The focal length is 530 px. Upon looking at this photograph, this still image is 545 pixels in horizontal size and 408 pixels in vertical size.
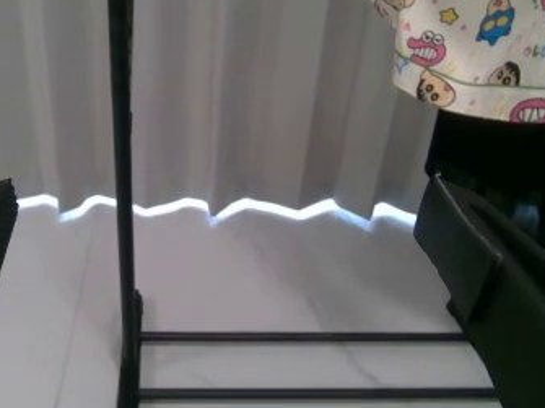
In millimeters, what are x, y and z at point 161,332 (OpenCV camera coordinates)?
(-224, 262, 1048)

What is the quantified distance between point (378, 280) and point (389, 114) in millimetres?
448

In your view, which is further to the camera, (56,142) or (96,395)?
(56,142)

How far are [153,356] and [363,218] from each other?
2.590 feet

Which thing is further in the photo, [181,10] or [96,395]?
[181,10]

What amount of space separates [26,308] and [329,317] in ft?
2.144

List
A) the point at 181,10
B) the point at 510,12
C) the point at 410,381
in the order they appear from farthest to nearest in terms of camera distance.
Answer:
1. the point at 181,10
2. the point at 410,381
3. the point at 510,12

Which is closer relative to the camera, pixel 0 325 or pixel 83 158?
pixel 0 325

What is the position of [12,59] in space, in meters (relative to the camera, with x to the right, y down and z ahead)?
(-0.645, -0.364, 1.225)

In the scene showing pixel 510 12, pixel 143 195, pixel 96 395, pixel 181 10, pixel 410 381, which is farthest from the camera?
pixel 143 195

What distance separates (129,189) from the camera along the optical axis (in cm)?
75.5

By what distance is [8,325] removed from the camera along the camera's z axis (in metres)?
0.987

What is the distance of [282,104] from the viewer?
4.657 ft

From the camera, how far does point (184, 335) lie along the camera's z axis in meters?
1.055

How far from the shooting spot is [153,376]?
0.964m

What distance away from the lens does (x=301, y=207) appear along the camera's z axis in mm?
1570

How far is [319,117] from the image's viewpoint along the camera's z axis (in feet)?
4.829

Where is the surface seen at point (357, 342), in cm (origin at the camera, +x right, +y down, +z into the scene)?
(17.0, 28.7, 113.7)

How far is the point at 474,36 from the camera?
2.393 feet

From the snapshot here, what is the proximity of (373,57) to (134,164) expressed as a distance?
681 mm

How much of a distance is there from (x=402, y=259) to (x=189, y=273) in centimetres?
55.3

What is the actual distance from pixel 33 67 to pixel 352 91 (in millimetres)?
829

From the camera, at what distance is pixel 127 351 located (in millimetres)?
907
